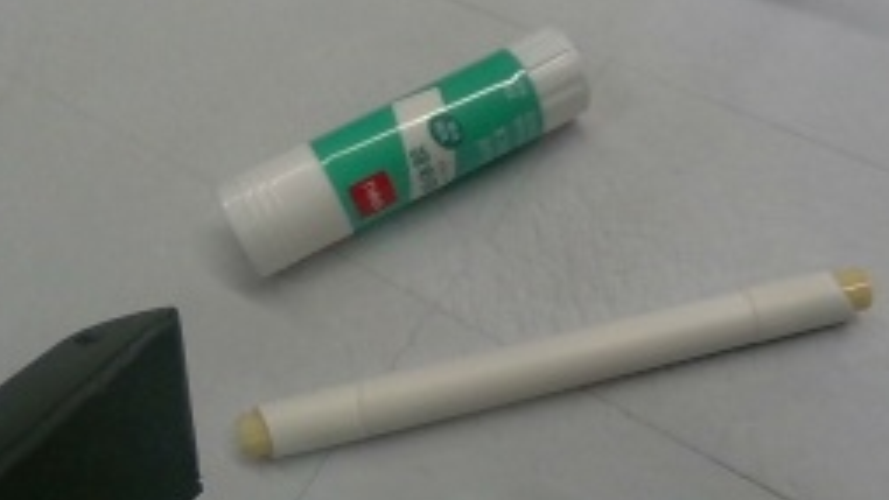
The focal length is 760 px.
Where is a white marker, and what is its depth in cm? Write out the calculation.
Position in the image: (554, 361)
Opposite edges: (241, 439), (874, 288)
Span in pixels = sqrt((874 - 241)^2 + (439 - 288)^2) = 651 px
True span ≈ 14.9 cm
Depth = focal length * true span / span in pixels = 760 * 14.9 / 651 = 17.4 cm
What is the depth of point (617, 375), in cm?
17.7
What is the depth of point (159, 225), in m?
0.212
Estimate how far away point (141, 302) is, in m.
0.201
